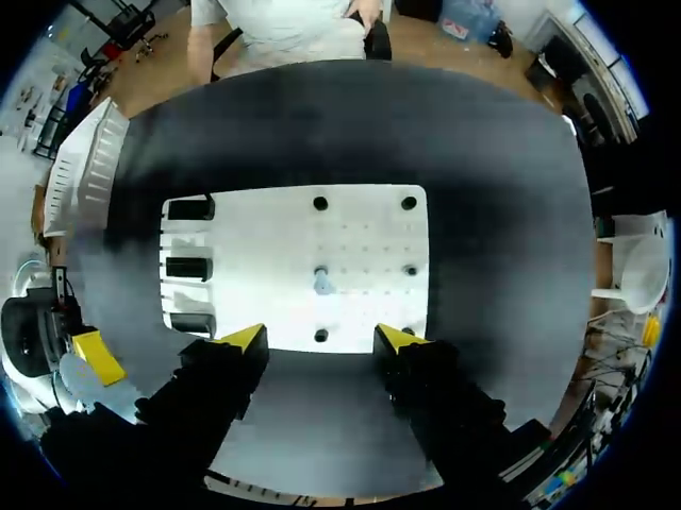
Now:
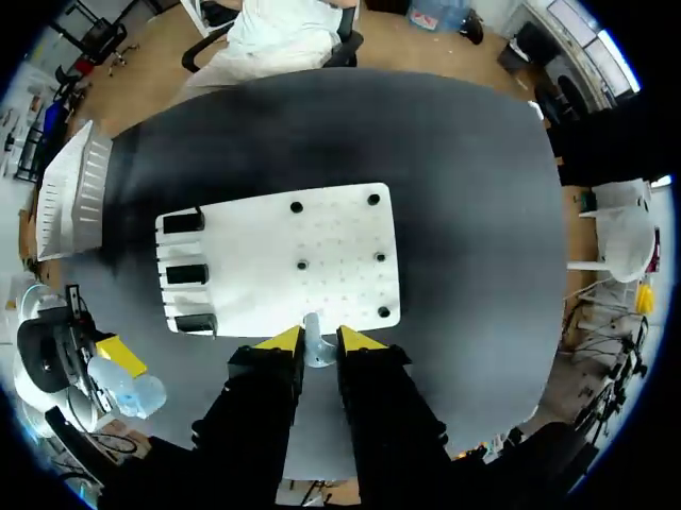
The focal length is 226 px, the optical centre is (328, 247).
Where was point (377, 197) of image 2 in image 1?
[413, 200]
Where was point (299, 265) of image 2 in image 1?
[317, 269]
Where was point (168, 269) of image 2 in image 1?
[168, 259]
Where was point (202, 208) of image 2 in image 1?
[213, 196]
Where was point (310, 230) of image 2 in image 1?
[333, 230]
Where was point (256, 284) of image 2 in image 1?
[266, 287]
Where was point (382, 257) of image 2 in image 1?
[413, 271]
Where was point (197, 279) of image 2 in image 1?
[198, 275]
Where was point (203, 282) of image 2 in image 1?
[205, 278]
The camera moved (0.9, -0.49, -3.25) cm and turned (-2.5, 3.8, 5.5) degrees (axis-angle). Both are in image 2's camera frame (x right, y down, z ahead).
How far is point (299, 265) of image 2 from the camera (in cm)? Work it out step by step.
Match in image 1: (317, 269)
Lens distortion: small
Without the rotation = (317, 269) rotated by (2.5, -3.8, -5.5) degrees = (304, 261)
Disparity in x = 304 - 299 = 5 px, too small to triangulate
Depth ≈ 23.0 cm
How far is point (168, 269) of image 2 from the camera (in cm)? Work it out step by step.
Match in image 1: (168, 259)
Lens distortion: too large to triangulate
Depth ≈ 21.4 cm
